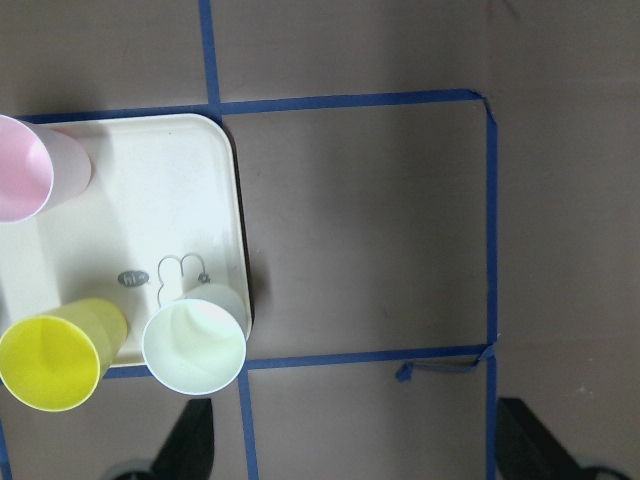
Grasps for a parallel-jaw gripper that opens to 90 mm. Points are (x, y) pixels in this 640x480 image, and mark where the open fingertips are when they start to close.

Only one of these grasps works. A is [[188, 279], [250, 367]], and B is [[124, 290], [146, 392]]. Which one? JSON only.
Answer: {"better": "A", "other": "slips"}

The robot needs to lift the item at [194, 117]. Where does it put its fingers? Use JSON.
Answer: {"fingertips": [[165, 286], [260, 345]]}

